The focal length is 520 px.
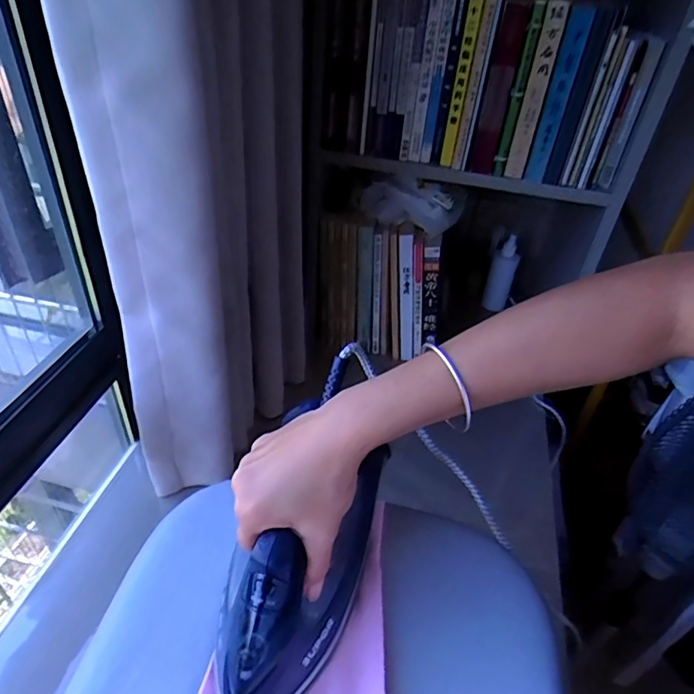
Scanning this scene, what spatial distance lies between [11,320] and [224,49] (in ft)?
5.113

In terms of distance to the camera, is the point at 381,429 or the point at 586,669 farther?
the point at 586,669

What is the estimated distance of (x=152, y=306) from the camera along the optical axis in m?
0.531

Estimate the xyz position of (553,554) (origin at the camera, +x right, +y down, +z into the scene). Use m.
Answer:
(0.267, 0.269, 0.676)

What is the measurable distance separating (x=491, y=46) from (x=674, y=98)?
0.222 m

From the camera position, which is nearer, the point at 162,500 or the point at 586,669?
the point at 162,500

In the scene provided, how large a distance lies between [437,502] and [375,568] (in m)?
0.284

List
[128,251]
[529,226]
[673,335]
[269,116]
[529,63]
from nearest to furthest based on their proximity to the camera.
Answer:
[673,335], [128,251], [269,116], [529,63], [529,226]

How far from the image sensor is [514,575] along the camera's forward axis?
0.465 m

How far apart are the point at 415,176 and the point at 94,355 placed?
1.628 ft

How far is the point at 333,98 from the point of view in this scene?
27.44 inches

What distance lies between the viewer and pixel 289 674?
14.11 inches

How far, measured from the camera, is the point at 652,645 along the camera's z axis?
94.6cm

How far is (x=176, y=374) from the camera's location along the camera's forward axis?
582mm

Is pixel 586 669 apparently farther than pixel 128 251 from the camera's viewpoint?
Yes

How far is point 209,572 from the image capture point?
408 mm

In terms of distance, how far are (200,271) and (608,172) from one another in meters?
0.530

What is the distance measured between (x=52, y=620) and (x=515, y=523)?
1.929 feet

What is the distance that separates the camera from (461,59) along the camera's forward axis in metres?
0.640

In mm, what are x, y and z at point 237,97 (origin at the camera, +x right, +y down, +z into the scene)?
(-107, -245, 511)

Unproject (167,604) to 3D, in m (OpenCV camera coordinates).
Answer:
(-0.137, 0.196, 0.396)

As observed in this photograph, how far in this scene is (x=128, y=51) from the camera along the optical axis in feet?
1.261

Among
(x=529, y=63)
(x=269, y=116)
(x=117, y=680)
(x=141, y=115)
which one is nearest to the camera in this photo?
(x=117, y=680)
